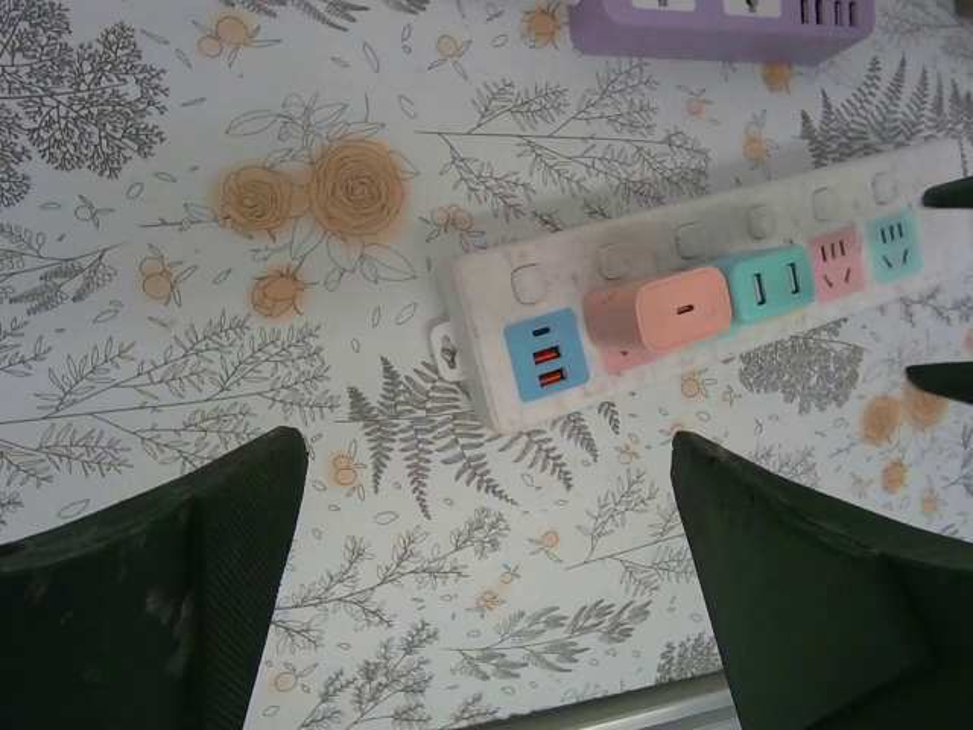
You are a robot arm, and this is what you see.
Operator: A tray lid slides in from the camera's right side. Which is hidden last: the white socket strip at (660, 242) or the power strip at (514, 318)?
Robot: The power strip.
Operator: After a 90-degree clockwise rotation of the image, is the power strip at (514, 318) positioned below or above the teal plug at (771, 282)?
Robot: Above.
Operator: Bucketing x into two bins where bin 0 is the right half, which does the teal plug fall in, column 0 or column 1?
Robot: Column 0.
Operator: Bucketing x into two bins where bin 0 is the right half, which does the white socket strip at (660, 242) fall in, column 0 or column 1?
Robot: Column 0.
